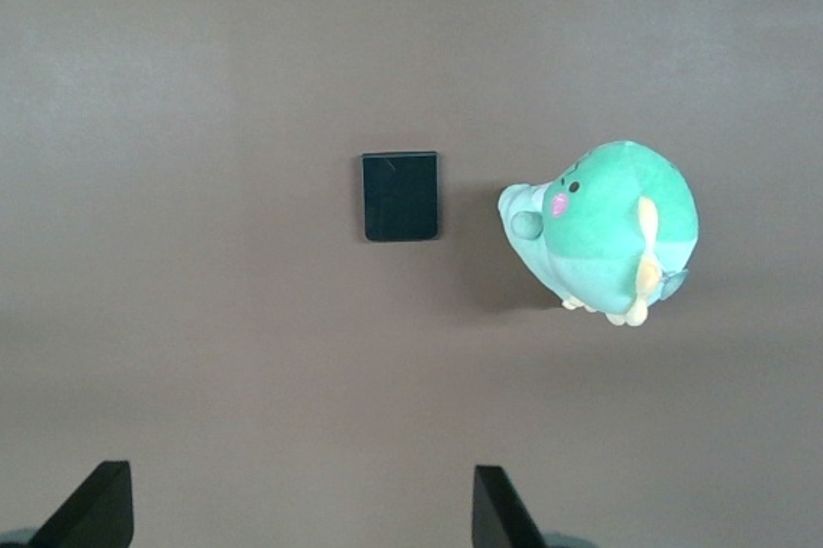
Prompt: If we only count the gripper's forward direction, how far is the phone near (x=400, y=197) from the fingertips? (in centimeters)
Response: Around 41.3cm to go.

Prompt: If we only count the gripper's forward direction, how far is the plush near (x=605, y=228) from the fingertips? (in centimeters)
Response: Around 23.9cm to go.

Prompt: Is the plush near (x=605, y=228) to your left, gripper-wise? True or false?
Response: False

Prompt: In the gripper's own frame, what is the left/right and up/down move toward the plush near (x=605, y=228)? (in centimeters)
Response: Move the gripper 19.1cm right and 5.9cm up.

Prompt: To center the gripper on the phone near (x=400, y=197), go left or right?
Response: Right, judging by the image.

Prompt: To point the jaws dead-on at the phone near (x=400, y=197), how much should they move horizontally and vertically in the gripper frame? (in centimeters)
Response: You'd move 6.7cm right and 8.1cm up.

